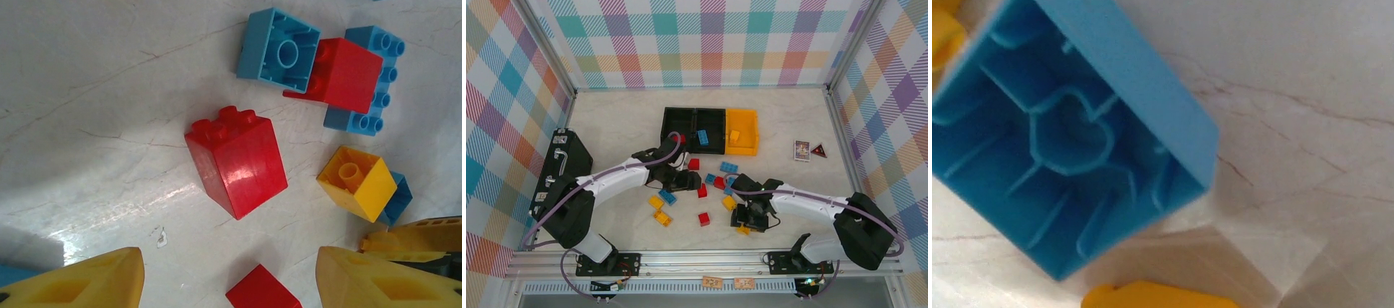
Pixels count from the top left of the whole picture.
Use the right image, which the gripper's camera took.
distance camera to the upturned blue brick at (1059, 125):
0.064 m
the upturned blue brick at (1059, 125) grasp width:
0.031 m
